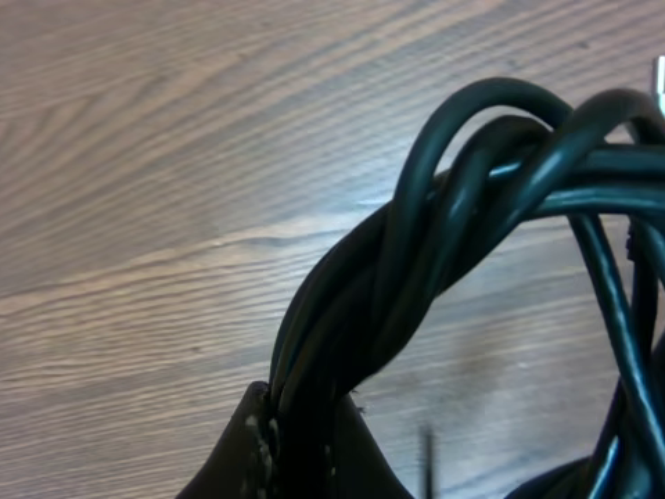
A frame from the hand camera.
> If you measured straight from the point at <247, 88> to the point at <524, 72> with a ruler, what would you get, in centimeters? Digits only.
17.5
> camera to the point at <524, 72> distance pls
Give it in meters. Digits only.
0.282
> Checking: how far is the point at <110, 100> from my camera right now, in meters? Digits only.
0.301
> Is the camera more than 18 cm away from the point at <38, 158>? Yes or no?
Yes.
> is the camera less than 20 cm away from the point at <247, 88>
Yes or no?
No.
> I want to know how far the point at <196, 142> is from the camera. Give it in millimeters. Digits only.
293
